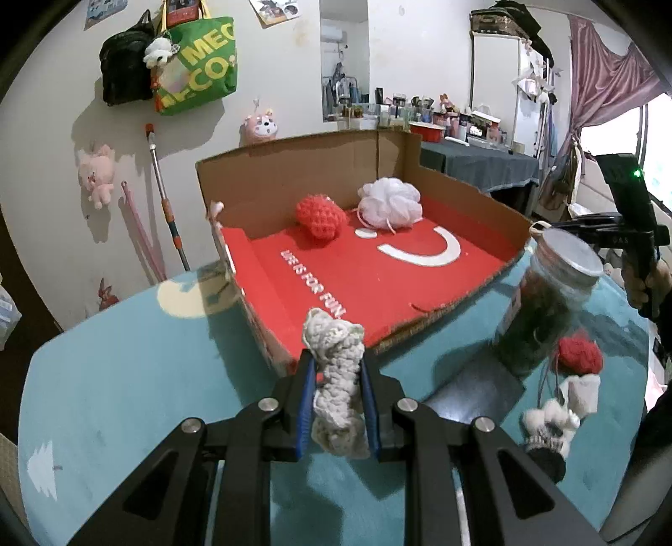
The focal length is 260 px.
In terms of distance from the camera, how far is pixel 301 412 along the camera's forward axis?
3.10 inches

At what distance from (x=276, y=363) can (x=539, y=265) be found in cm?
18.1

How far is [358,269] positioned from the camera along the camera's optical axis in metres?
0.295

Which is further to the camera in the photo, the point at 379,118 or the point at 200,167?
the point at 379,118

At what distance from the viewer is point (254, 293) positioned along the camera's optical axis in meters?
0.230

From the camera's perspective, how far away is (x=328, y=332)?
0.111 meters

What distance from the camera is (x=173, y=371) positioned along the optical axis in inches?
7.75

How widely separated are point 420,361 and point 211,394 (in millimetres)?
179

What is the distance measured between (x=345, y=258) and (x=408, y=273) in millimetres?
77

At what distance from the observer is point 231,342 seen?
0.225m

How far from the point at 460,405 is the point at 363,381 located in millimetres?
58

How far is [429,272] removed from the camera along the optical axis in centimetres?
29.1

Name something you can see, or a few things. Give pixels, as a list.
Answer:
- window [657,139]

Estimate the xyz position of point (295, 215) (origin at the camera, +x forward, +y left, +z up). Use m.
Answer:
(0.369, 0.061, 0.114)

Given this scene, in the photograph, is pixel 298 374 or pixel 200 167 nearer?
pixel 298 374

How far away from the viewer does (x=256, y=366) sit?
0.677 feet

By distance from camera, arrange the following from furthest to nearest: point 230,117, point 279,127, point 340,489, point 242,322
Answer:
point 279,127, point 230,117, point 242,322, point 340,489

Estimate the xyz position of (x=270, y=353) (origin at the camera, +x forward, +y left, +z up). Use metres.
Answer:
(0.146, 0.039, -0.036)
